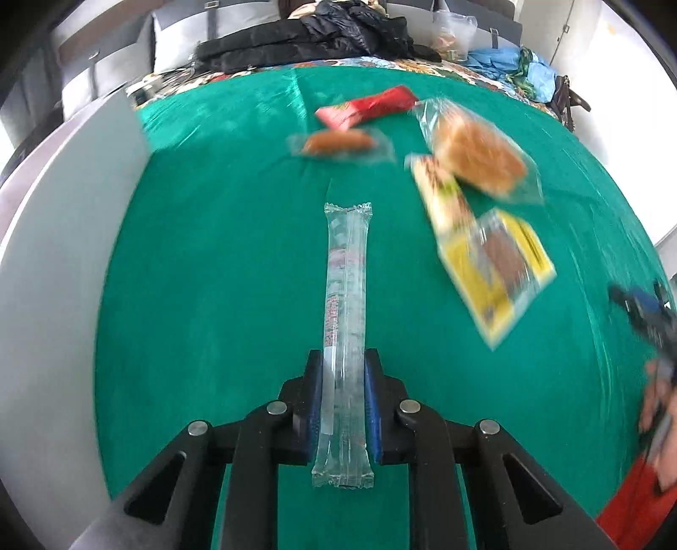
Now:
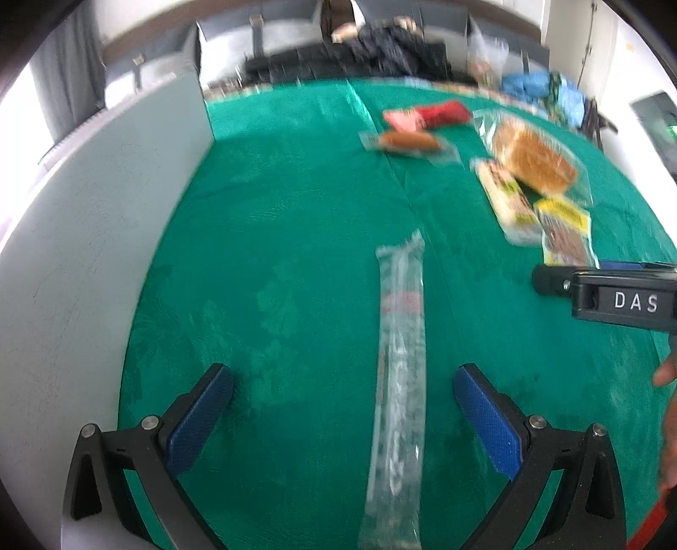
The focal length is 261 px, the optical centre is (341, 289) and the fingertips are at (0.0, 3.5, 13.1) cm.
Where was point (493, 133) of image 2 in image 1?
[434, 125]
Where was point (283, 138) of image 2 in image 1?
[215, 145]
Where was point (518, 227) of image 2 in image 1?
[452, 237]
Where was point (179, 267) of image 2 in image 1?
[124, 298]
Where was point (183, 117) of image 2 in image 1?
[115, 141]
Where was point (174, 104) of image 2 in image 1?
[109, 129]
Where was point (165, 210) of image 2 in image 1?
[109, 240]
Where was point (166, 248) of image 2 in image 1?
[112, 281]
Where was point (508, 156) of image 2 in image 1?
[446, 153]
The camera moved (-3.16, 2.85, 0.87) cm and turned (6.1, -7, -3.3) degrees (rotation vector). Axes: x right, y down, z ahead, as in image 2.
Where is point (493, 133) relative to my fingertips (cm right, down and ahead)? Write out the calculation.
Match in image 1: (434, 125)
Lens distortion: too large to triangulate
Depth ≈ 18.2 cm
Right of the camera ≈ 14.4 cm
Down from the camera ≈ -14.8 cm
Offset = (right, down, depth) - fingertips = (14.4, -14.8, 18.2) - (0.0, 3.5, 13.1) = (14.4, -18.3, 5.1) cm
Between the fingers? no
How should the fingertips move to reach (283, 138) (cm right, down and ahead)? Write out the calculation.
Match in image 1: (215, 145)
Lens distortion: too large to triangulate
Depth ≈ 23.1 cm
Right of the camera ≈ -6.0 cm
Down from the camera ≈ -15.6 cm
Offset = (right, down, depth) - fingertips = (-6.0, -15.6, 23.1) - (0.0, 3.5, 13.1) = (-6.0, -19.1, 10.0) cm
Between the fingers? no
